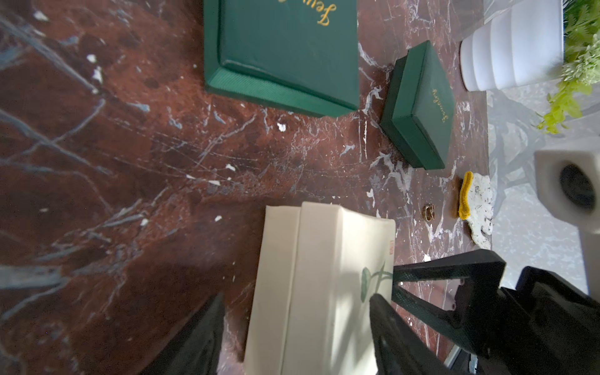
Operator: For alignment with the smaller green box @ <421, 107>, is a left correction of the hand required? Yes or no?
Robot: No.
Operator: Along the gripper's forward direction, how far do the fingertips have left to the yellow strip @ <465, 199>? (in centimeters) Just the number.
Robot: 24.4
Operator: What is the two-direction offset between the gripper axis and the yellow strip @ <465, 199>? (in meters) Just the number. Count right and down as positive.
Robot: [0.282, 0.090]
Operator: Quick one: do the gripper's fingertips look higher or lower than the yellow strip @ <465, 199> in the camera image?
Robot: Lower.
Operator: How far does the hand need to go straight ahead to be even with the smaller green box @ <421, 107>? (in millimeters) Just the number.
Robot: 128
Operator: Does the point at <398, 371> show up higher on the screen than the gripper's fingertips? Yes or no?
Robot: No.
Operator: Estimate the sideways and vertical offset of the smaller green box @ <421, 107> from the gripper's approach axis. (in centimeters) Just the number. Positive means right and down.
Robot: [10.6, -6.3]
